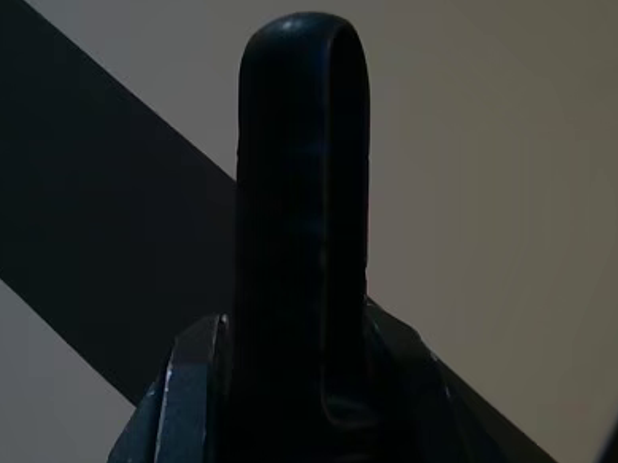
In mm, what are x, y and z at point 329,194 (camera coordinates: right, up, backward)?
(2, 4, -74)

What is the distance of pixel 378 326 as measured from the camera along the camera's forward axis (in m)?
0.090

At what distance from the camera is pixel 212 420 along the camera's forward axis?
74 mm

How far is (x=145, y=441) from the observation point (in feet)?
0.231

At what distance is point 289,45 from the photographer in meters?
0.073

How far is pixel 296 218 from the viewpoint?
0.241 feet

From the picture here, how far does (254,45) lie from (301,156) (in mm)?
14

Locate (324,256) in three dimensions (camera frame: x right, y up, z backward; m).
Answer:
(0.002, -0.003, -0.075)

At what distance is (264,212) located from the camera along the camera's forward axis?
0.074 metres

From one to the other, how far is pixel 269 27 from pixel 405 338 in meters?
0.044

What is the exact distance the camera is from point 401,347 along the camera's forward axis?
0.086 metres

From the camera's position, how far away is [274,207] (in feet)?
0.241

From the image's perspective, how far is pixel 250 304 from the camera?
2.95 inches

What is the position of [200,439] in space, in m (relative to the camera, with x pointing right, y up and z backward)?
(-0.012, -0.023, -0.071)
